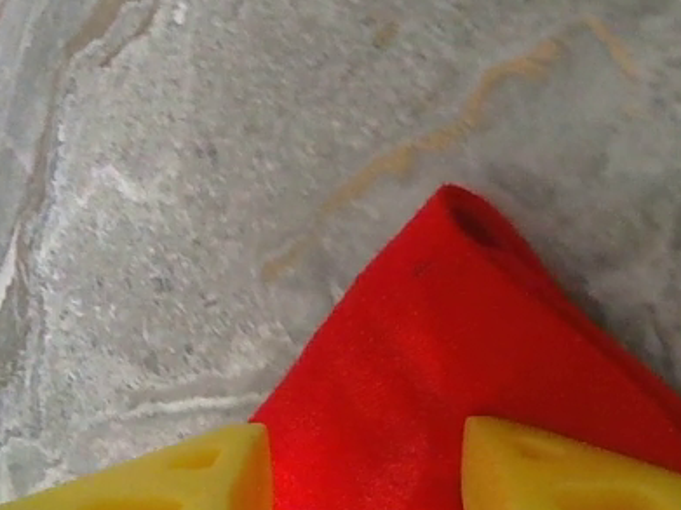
Prompt: Work out how far the point at x=246, y=178 is from the camera's viewpoint. Give it in cm.
Response: 11.2

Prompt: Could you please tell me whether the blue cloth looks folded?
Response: The cloth does look folded, but it is red rather than blue.

Prompt: Length of the straight line joining the point at x=519, y=173 and the grey marbled table near x=117, y=126 in cm?
Response: 8.3

Prompt: I need to know which is nearer the camera, the point at x=403, y=124 or the grey marbled table near x=117, y=126.
Response: point at x=403, y=124

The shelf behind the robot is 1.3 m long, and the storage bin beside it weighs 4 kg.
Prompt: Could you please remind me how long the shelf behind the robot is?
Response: The shelf behind the robot is 1.3 m long.

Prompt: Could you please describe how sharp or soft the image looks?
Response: Slightly soft and grainy.

Prompt: How far from the camera would you say the point at x=519, y=173 is in cm?
Response: 8.1

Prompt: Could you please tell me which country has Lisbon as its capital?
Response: Portugal.

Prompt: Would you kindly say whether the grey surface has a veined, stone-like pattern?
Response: Yes, it does.

